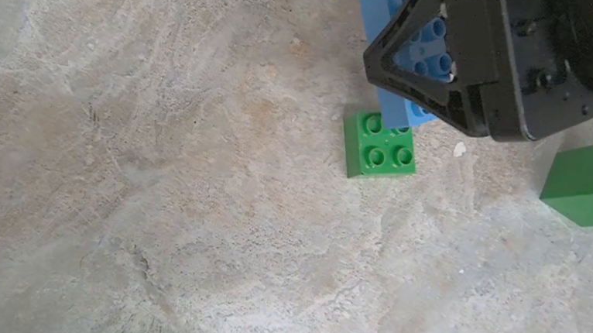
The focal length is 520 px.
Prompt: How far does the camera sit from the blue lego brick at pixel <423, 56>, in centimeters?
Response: 24.9 centimeters.

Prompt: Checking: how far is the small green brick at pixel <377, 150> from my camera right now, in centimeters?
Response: 27.1 centimeters.

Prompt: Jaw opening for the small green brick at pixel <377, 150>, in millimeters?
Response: 36 millimeters.

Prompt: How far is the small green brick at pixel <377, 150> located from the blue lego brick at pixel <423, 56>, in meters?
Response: 0.051 meters.

